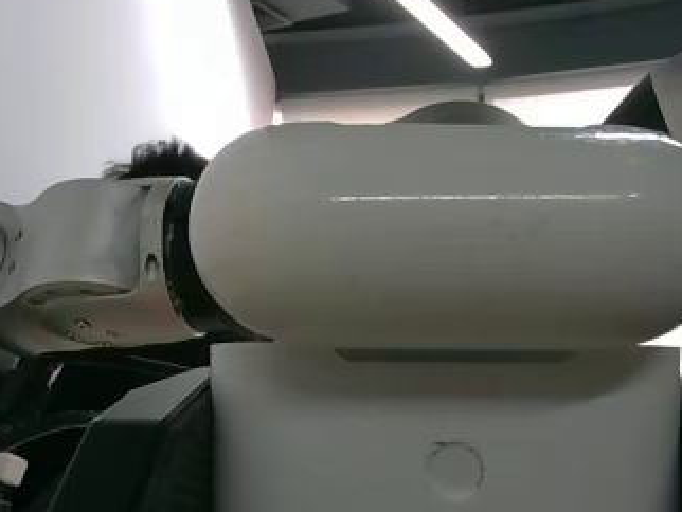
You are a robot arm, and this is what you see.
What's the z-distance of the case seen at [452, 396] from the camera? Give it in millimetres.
84 mm.

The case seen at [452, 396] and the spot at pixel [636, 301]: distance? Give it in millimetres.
21 mm.

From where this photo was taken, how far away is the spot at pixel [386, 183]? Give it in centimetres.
7.7 cm.

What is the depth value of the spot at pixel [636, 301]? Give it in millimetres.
75 mm.

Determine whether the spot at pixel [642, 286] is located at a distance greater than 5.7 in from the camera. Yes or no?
No.

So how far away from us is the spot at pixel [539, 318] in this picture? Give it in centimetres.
7.7 cm.

